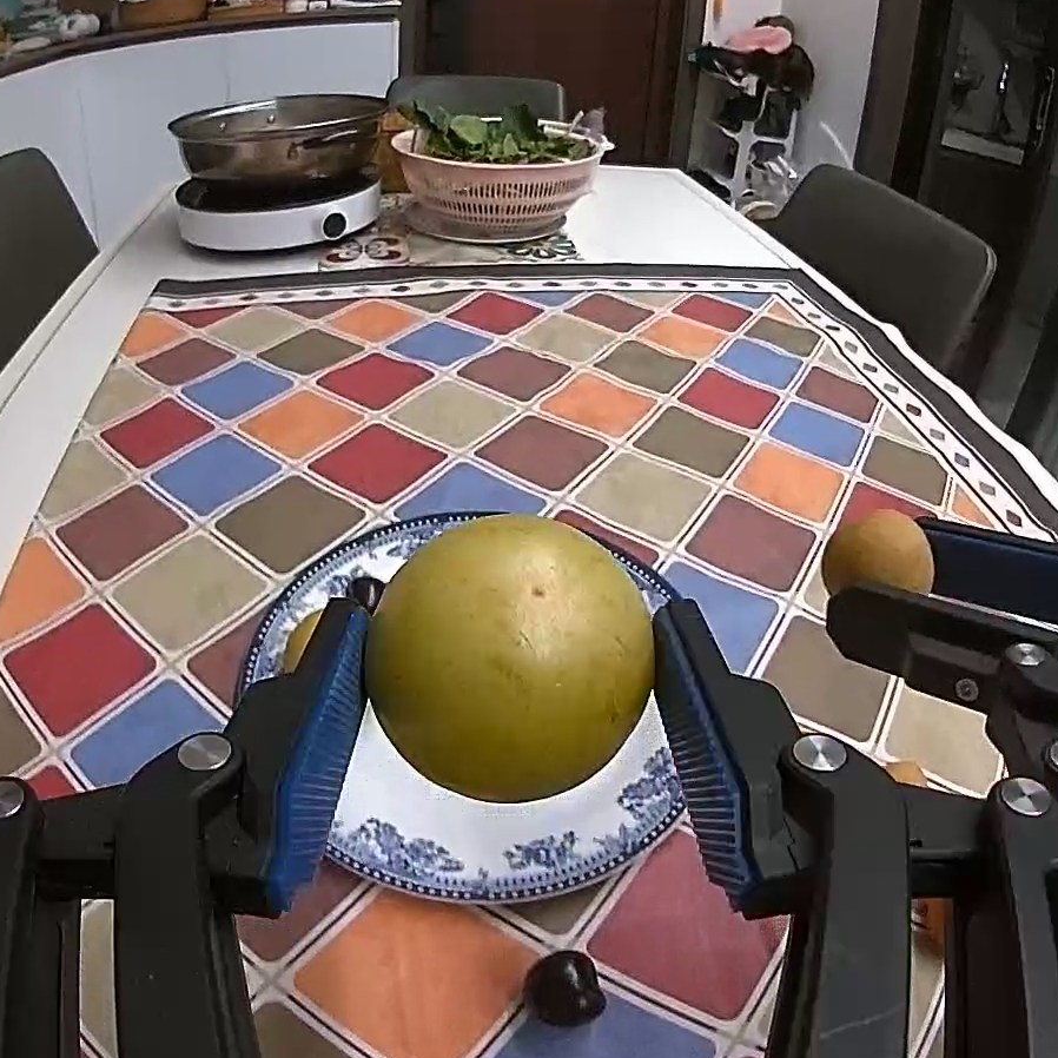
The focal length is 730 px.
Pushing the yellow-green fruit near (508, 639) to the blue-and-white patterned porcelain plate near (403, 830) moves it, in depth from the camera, farther
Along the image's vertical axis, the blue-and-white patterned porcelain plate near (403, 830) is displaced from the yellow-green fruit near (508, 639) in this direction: down.
